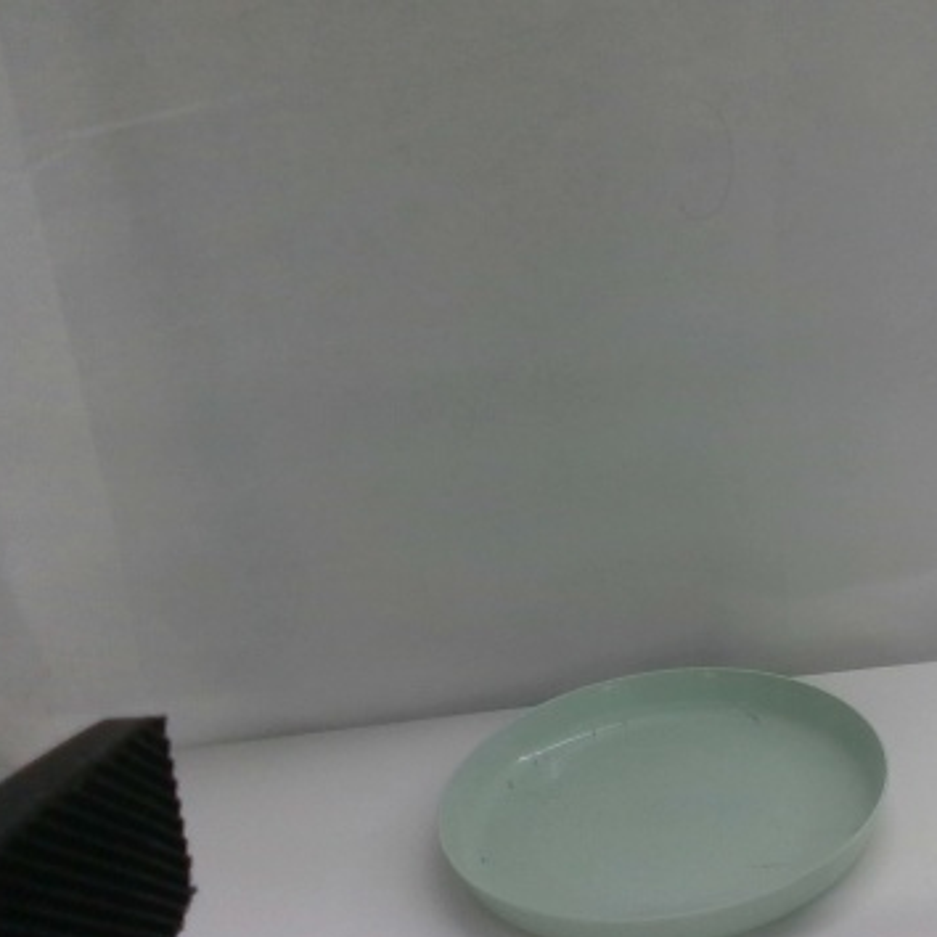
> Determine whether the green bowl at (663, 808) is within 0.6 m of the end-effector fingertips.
Yes.
